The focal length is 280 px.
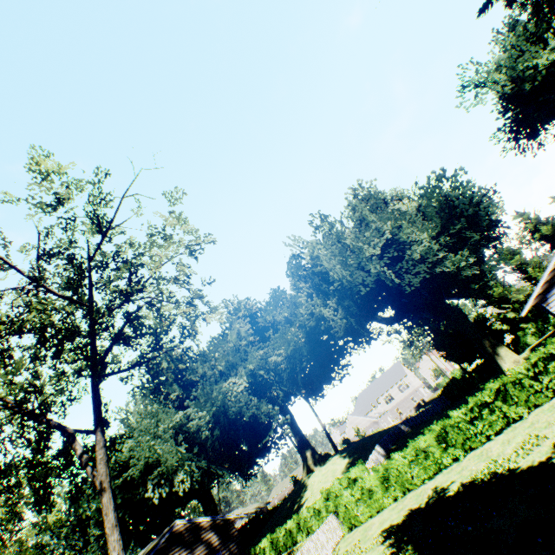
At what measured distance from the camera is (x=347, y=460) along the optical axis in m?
37.4

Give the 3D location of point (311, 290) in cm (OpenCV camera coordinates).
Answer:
(380, 149, 3078)

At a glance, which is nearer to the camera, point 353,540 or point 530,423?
point 530,423

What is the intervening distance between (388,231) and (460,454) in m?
16.2

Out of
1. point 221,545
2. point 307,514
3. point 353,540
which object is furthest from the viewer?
point 307,514

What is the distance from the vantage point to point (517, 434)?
13.1 metres

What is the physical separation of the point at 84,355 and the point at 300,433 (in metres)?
38.9

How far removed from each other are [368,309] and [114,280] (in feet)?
80.0

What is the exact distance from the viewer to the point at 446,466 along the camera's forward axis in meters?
15.9

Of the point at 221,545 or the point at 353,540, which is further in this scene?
the point at 221,545

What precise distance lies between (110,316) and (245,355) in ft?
97.5

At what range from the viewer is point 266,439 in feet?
103

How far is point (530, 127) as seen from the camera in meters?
22.9

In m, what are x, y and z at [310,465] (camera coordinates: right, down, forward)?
(4.94, 28.54, 42.19)

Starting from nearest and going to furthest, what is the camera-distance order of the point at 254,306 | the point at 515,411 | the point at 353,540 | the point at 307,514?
the point at 515,411 → the point at 353,540 → the point at 307,514 → the point at 254,306

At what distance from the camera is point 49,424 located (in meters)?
12.5

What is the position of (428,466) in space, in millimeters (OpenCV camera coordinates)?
(8827, 11002, 16188)

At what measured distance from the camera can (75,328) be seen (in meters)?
13.3

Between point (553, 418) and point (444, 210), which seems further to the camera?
point (444, 210)

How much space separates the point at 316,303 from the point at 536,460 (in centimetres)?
2079

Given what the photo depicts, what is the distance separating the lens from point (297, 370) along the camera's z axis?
4116 cm

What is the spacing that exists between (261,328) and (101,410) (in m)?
35.2

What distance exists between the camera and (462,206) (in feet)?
80.6
